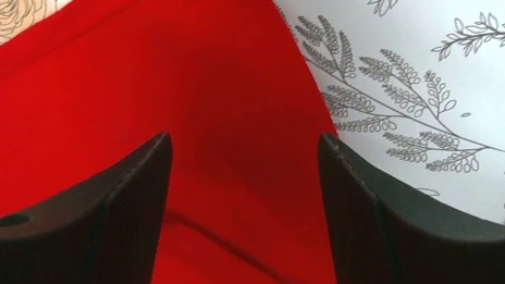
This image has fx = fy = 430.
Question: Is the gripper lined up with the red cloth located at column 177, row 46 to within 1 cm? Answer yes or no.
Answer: No

